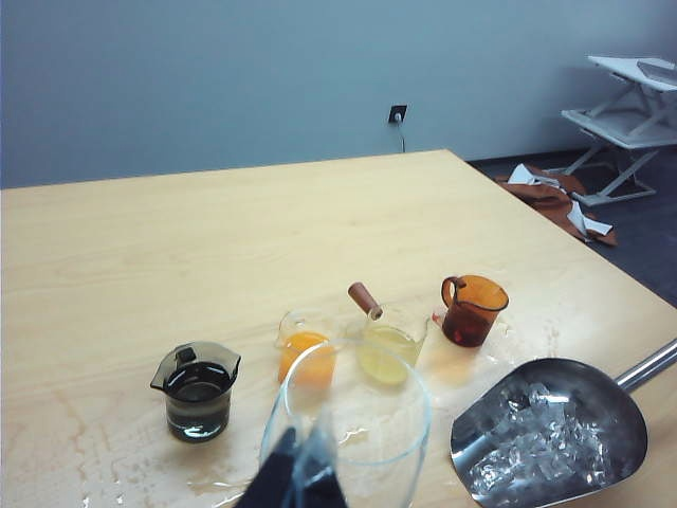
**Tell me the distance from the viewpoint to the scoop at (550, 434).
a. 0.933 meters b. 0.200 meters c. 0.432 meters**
c.

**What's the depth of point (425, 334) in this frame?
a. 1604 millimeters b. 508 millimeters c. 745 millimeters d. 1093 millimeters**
b.

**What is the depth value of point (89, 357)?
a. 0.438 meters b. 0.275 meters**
a.

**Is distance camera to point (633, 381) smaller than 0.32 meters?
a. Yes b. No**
b.

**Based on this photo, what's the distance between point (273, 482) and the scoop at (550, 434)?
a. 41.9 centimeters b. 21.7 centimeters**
a.

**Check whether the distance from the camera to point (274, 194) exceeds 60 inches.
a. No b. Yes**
a.

